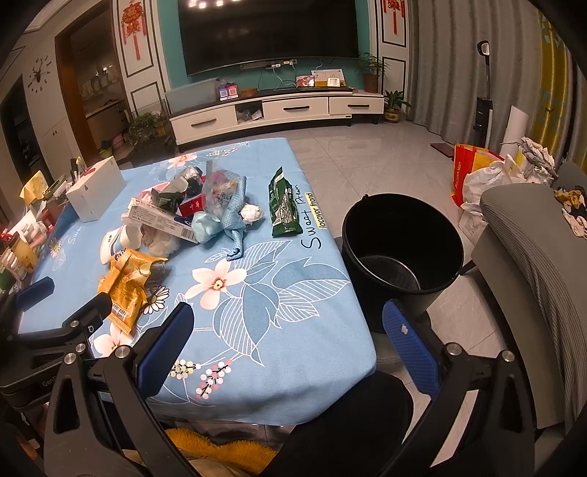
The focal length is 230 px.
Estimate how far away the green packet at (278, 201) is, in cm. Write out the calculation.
Physical span ≈ 4.7 cm
Opposite edges: (268, 203), (294, 200)
Span in the image = √((294 - 268)² + (203 - 200)²) = 26 px
Depth = focal length · physical span / span in the image = 230 · 4.7 / 26 = 41.6 cm
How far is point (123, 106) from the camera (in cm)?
247.8
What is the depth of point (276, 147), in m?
0.621
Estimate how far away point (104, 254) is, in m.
0.323
